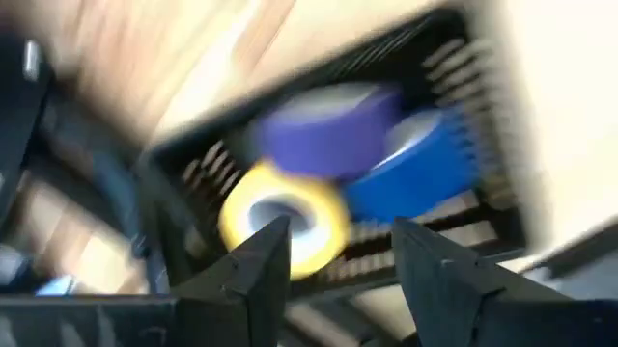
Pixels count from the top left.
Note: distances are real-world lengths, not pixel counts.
Straight-line distance, pixel [432, 93] to pixel [572, 212]: 116 millimeters.
Pixel [255, 239] appears at a camera distance of 82 millimeters.
Seen from the camera, pixel [572, 212] lies at a depth of 185 millimeters.
The z-distance from the camera to pixel [125, 99] is 204 millimeters.
